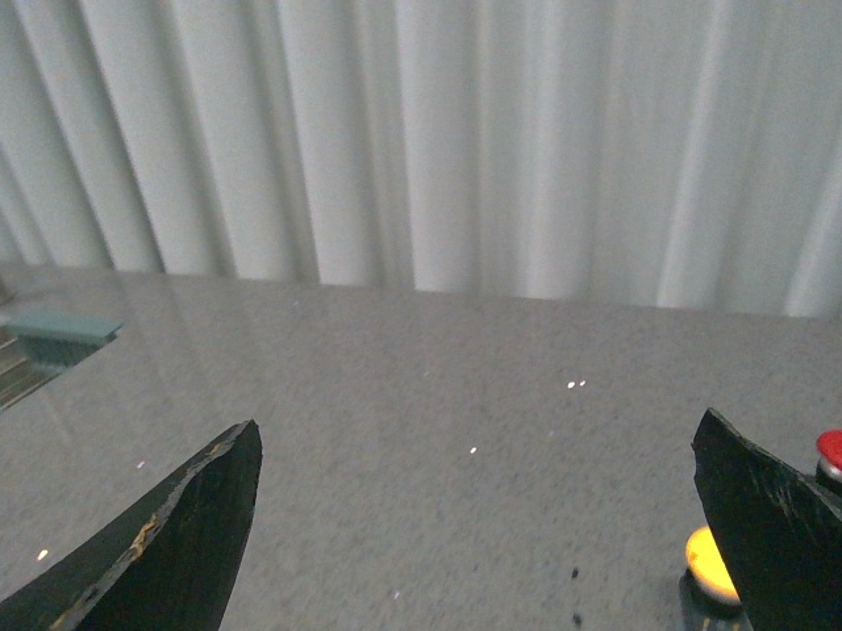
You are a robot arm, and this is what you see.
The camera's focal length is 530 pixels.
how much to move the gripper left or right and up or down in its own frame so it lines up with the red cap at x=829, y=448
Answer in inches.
9.3 in right, 5.9 in down
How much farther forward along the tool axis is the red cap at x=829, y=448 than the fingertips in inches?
About 6.0 in
